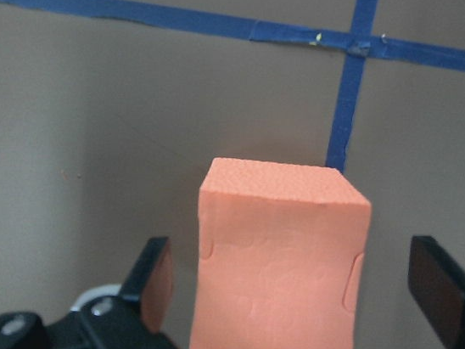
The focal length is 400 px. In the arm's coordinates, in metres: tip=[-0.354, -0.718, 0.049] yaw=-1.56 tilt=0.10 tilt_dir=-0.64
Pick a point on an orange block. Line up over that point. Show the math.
Orange block: pixel (279, 264)
Where the gripper would land: (289, 247)
Error right in the image ≈ -0.006 m
Error up in the image ≈ 0.004 m
Image right, in the arm's axes = (cos(yaw), sin(yaw)) = (cos(-1.56), sin(-1.56)) = (0.011, -1.000)
Image up, in the arm's axes = (-sin(yaw), cos(yaw)) = (1.000, 0.011)
Move = error right × image right + error up × image up = -0.006 × (0.011, -1.000) + 0.004 × (1.000, 0.011) = (0.004, 0.006) m
Goal = tip + move = (-0.354, -0.718) + (0.004, 0.006) = (-0.350, -0.712) m
Distance to move = √(0.004² + 0.006²) = 0.007 m
Already lined up (within 0.02 m)? 0.007 < 0.02, so yes
